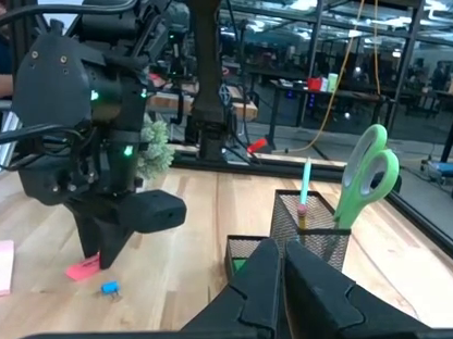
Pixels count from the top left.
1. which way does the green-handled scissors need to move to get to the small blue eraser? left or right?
left
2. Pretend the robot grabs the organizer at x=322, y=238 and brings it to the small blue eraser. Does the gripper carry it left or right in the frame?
left
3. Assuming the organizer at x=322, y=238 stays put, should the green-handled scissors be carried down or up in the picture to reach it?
down
